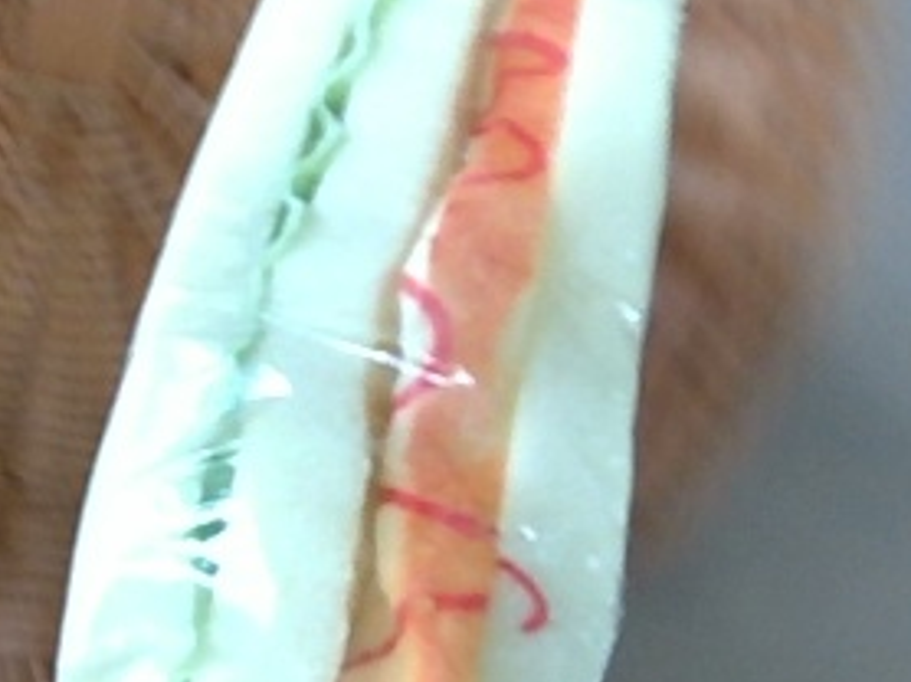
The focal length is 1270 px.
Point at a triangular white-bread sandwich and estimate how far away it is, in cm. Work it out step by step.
Location: (345, 581)
Endpoints: (86, 503), (620, 563)
Apparent size = √((620 − 86)² + (563 − 503)²) = 537 px
Real size ≈ 4.8 cm
Distance from the camera = focal length × real size ÷ apparent size = 1270 × 4.8 ÷ 537 = 11.4 cm
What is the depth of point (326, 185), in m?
0.12
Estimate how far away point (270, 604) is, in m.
0.10
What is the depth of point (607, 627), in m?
0.11
